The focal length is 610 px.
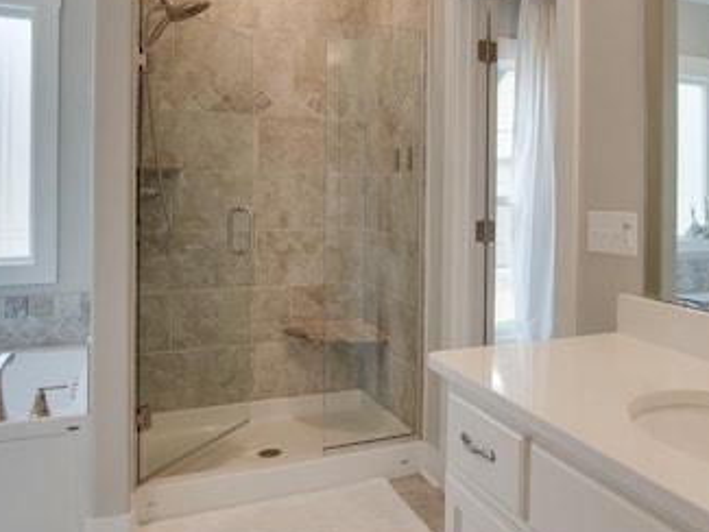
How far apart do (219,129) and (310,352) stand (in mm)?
1287

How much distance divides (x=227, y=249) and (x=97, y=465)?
3.93 feet

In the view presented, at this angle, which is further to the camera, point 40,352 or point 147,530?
point 40,352

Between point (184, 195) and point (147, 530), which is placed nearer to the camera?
point (147, 530)

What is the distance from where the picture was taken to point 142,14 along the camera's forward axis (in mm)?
2676

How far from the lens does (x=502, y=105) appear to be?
3.31 metres

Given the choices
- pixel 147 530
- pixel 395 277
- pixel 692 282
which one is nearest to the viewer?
pixel 692 282

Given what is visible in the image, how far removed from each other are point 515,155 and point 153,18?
6.37 ft

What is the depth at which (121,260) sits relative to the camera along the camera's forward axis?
225 centimetres

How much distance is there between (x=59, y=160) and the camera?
10.0ft

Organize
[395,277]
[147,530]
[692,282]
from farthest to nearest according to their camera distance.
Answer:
[395,277]
[147,530]
[692,282]

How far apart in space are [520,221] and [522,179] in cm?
23

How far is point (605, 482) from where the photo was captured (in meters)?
0.90

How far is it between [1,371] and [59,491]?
1.53 ft

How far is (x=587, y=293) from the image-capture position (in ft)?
5.64

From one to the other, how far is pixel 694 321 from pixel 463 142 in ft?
4.28

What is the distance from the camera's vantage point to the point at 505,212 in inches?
134

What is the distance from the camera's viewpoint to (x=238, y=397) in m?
3.36

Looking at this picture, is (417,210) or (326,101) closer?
(417,210)

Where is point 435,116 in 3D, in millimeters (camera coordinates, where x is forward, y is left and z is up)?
(2578, -362, 661)

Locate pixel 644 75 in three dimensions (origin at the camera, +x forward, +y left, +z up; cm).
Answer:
(144, -75, 49)

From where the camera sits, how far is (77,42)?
3.02 metres

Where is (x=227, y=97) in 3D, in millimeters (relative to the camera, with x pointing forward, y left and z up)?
(3116, 629, 876)
